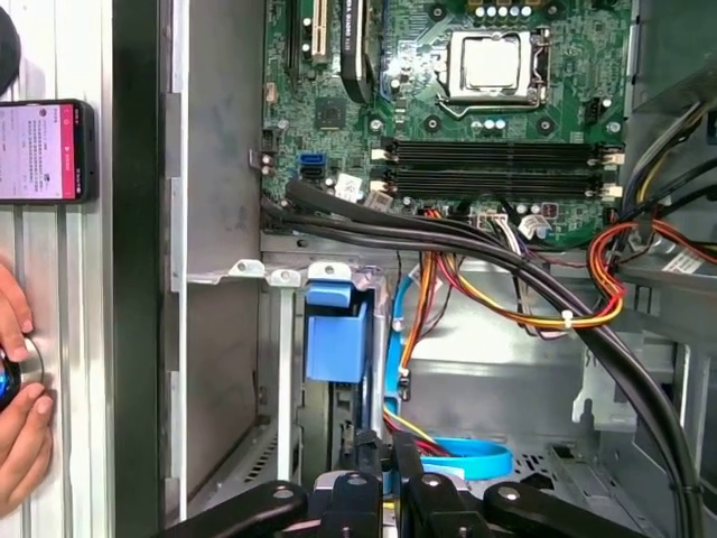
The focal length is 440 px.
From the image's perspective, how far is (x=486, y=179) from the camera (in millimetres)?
298

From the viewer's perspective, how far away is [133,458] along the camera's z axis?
0.173 m

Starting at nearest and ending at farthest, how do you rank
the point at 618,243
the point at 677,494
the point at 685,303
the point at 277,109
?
the point at 677,494 → the point at 685,303 → the point at 618,243 → the point at 277,109

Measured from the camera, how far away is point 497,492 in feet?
0.346

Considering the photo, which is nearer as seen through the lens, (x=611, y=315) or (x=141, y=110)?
(x=141, y=110)

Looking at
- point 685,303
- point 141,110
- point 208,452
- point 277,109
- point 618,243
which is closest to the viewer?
point 141,110

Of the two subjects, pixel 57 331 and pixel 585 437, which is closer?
pixel 585 437

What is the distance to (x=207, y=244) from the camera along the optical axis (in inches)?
9.91

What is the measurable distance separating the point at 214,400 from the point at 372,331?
124 mm

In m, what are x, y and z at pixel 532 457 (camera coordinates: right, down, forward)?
(0.124, 0.131, 0.315)

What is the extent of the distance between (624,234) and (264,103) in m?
0.260

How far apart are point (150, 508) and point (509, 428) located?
9.89 inches

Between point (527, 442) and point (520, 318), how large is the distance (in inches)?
5.86

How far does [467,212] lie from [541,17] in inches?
5.46

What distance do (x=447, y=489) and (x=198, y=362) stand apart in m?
0.172

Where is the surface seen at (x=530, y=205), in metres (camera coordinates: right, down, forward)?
(0.115, -0.046, 0.296)

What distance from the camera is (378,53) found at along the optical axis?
273mm

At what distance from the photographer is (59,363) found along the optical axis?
1.215ft

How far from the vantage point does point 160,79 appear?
0.165 metres

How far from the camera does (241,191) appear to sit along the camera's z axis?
11.58 inches

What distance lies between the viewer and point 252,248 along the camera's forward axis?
31.7 centimetres

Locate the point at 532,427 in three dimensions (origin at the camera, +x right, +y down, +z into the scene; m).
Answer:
(0.129, 0.114, 0.328)
